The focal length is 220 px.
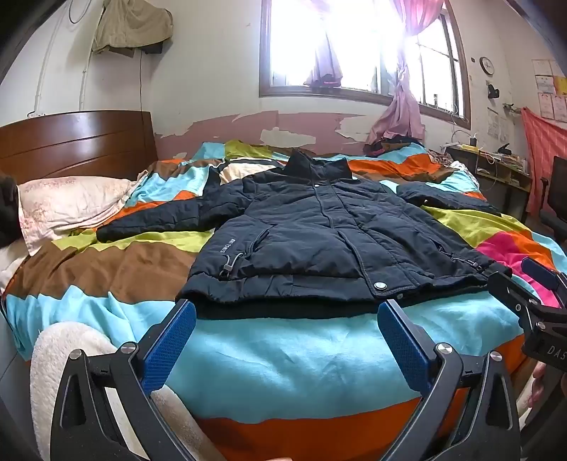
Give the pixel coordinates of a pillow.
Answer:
(67, 206)

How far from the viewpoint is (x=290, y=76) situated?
124.1cm

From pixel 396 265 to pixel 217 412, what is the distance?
27.3cm

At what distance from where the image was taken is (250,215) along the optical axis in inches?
20.08

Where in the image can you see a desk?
(496, 167)

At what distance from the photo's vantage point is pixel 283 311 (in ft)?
0.696

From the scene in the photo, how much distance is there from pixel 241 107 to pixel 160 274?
1415 mm

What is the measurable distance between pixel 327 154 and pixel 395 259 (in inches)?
49.67

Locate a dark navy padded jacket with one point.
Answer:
(319, 227)

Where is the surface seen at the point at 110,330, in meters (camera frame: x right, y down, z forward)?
(-0.187, 0.100, 0.160)

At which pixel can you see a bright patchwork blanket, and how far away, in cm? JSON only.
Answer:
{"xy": [284, 355], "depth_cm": 17.1}

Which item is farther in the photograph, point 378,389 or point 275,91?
point 275,91

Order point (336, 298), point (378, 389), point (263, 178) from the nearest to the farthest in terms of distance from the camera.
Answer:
1. point (378, 389)
2. point (336, 298)
3. point (263, 178)

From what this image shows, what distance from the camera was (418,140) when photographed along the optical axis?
123.0cm

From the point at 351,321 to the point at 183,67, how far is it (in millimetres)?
1886

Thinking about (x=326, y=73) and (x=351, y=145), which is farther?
(x=351, y=145)

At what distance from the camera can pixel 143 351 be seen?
61 mm

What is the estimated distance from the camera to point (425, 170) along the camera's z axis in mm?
1007

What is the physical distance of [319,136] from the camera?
1387mm

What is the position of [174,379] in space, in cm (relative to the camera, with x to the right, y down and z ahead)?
(-10.3, 13.3, 15.0)

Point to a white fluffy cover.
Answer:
(60, 355)

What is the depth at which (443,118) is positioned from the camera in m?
1.190
